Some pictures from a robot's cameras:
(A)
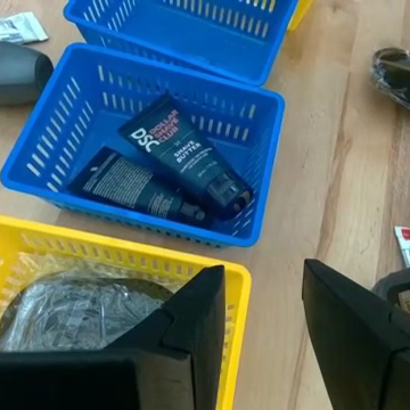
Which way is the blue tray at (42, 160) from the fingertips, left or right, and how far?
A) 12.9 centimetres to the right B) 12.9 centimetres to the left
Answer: B
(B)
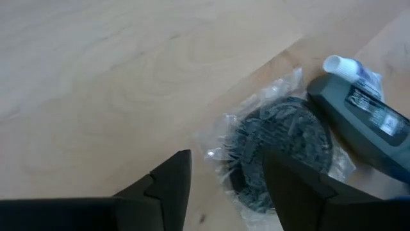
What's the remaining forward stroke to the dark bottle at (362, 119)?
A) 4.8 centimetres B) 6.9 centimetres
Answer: A
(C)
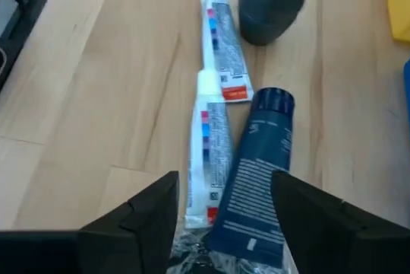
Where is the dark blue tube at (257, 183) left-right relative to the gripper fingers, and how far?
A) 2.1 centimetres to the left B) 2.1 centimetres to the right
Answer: B
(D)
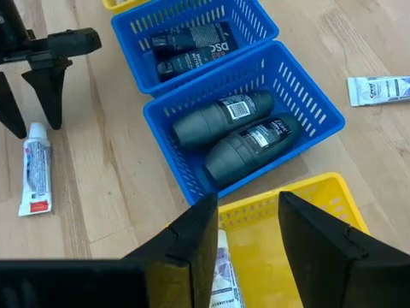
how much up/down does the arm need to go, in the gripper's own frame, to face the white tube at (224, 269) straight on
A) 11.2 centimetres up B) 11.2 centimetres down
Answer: B
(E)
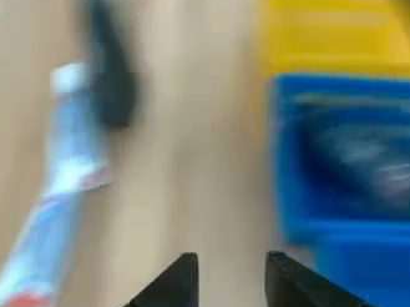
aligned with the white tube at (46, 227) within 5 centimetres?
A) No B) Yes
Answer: A
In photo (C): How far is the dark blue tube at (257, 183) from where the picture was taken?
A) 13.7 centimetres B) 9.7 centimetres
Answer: A
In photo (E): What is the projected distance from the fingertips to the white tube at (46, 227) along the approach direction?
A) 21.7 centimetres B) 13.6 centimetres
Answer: B
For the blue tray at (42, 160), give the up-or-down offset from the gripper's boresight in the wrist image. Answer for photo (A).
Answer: 0.5 centimetres up
